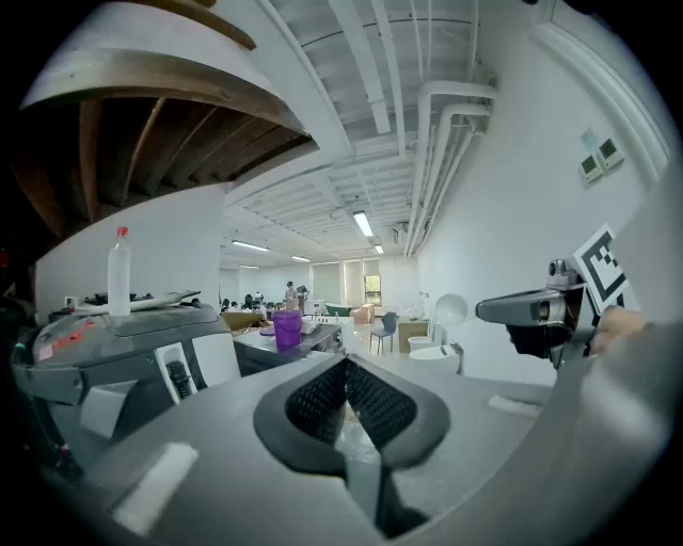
<question>Estimate the camera's range to the purple tub @ 287,328.
Options: 1.2 ft | 2.5 ft | 10.7 ft | 5.2 ft</question>
<answer>2.5 ft</answer>
<question>distance the spot at pixel 407,202 and the spot at pixel 490,278
Options: 11.7 ft | 5.5 ft | 8.0 ft | 17.0 ft</question>
<answer>5.5 ft</answer>
<question>Guess how far the spot at pixel 311,228 is from the lens.
Options: 12.6 ft | 24.1 ft</question>
<answer>12.6 ft</answer>
<question>What is the depth value of the spot at pixel 327,207?
Options: 9.2 ft | 5.9 ft</question>
<answer>9.2 ft</answer>
